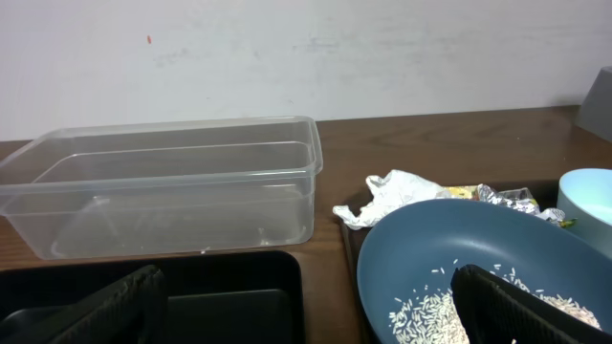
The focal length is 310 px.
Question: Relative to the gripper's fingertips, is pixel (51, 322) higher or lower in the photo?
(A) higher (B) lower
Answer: B

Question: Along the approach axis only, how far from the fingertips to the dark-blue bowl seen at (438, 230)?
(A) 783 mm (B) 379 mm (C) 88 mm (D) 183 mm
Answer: D

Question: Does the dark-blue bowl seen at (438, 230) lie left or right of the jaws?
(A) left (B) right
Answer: B

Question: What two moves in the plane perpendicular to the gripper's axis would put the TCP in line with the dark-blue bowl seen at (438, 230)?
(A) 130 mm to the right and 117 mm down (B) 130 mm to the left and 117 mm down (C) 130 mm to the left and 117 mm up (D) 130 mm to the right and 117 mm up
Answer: A

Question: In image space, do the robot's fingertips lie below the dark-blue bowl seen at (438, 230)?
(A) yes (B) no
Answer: A

